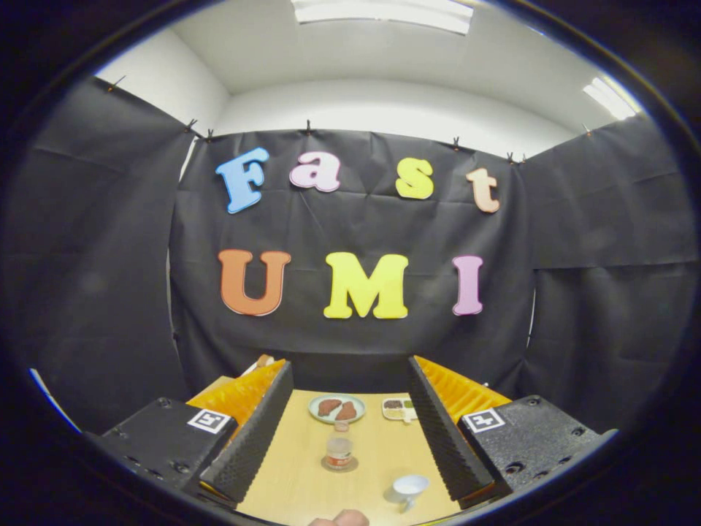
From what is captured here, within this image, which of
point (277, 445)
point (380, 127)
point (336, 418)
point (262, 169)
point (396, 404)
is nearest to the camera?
point (277, 445)

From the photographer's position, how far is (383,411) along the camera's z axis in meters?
0.674

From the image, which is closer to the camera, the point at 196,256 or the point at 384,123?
the point at 196,256

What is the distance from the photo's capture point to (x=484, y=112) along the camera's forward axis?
1.215m

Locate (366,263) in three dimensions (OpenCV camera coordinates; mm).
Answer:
(67, 1, 970)

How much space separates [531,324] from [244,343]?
1381 millimetres

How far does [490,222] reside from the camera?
1018 millimetres

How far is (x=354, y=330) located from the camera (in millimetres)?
915

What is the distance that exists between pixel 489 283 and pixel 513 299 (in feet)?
0.585

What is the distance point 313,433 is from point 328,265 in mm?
711

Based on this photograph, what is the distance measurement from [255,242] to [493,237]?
3.546 ft

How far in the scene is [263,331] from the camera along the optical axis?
88.5cm

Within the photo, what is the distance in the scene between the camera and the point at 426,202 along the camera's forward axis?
3.381 ft

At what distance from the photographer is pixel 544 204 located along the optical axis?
2.959 feet

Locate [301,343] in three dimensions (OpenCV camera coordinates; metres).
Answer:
(-0.193, 0.367, 0.888)

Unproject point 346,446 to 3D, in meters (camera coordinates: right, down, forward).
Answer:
(-0.009, 0.585, 0.477)

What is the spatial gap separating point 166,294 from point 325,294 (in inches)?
28.35

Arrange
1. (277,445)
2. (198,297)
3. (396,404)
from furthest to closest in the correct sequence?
(198,297) > (396,404) > (277,445)

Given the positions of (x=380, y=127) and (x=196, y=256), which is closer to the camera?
(x=196, y=256)

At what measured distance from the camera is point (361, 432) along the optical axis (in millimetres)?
549

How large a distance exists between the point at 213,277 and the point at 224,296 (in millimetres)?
106

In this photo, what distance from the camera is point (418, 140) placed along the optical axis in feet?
3.572

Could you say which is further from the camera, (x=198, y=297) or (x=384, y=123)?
(x=384, y=123)
